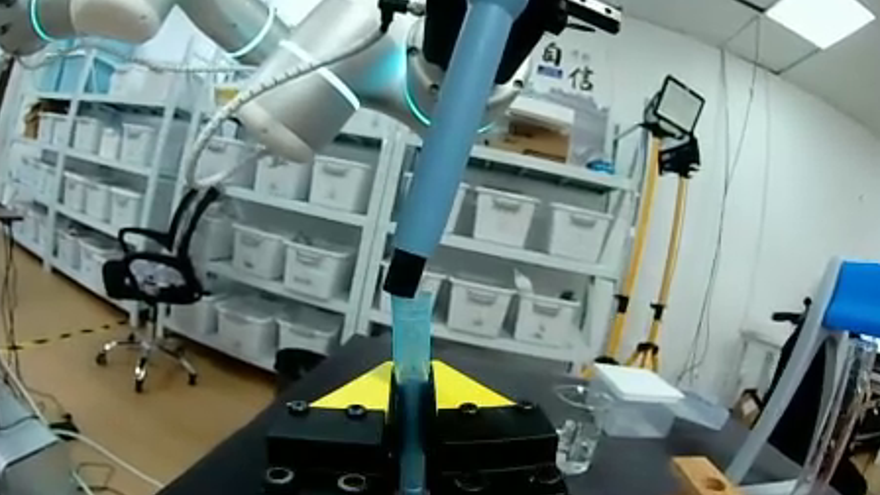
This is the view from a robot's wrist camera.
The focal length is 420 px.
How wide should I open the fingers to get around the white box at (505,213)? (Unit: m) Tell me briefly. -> The white box at (505,213) is approximately 0.26 m in width.
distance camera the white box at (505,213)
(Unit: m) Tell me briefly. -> The white box at (505,213) lies at roughly 1.83 m from the camera.
